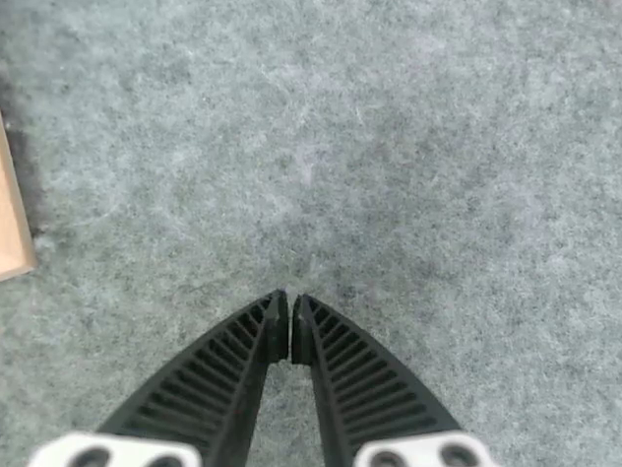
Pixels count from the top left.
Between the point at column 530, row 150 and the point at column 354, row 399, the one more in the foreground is the point at column 354, row 399.
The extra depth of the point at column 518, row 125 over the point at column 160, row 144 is 3.0 cm.
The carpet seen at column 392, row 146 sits 18.5 cm from the camera.
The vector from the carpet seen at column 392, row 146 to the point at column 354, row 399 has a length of 12.1 cm.
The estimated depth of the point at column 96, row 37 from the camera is 17.4 cm.
